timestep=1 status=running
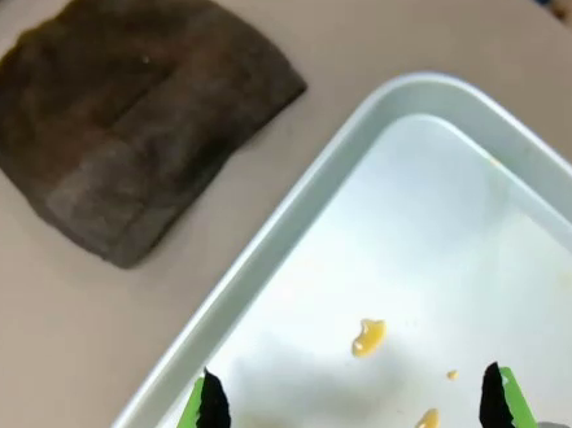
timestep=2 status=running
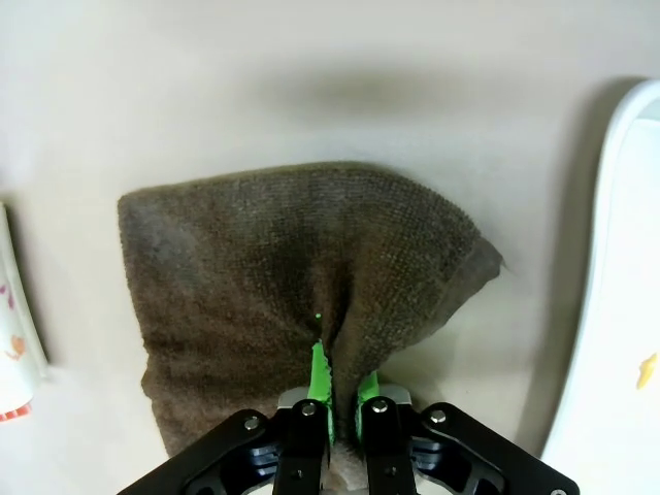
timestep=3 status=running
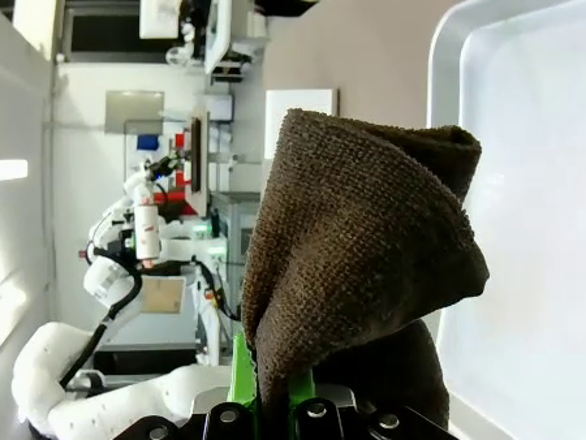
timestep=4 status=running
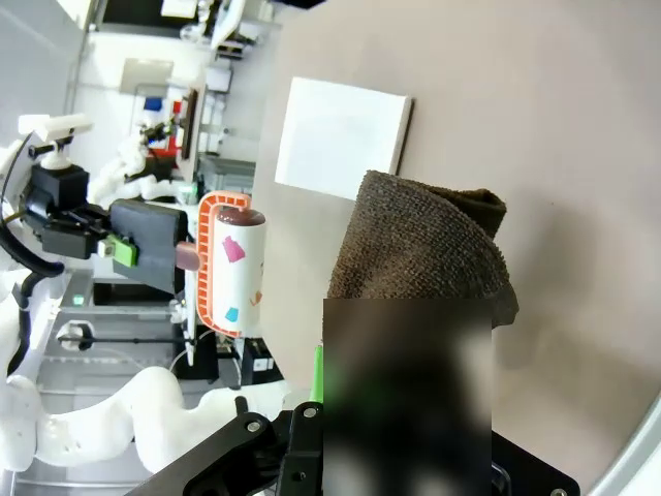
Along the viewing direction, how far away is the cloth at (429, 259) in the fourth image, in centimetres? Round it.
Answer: About 11 centimetres from the camera.
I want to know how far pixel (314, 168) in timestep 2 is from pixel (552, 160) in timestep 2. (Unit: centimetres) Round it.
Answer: Estimated: 9 centimetres.
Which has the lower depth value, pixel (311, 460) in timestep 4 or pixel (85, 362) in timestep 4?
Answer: It looks like pixel (311, 460) in timestep 4 is nearer.
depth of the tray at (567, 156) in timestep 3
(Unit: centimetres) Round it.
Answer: It's roughly 29 centimetres from the lens.
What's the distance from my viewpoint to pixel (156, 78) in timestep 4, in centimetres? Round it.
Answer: The depth is 457 centimetres.
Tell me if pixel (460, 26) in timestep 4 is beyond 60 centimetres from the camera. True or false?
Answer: False.
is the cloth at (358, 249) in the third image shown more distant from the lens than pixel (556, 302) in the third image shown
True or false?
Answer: False.
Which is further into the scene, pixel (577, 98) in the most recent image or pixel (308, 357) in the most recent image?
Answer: My answer is pixel (308, 357) in the most recent image.
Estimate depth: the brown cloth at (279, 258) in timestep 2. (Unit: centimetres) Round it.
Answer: Somewhere near 13 centimetres.
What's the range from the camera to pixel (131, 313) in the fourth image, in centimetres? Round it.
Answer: The depth is 503 centimetres.
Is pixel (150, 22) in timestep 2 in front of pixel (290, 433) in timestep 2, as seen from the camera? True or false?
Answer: False.
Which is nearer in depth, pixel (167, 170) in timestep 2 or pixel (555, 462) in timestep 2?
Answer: Pixel (167, 170) in timestep 2 is closer.
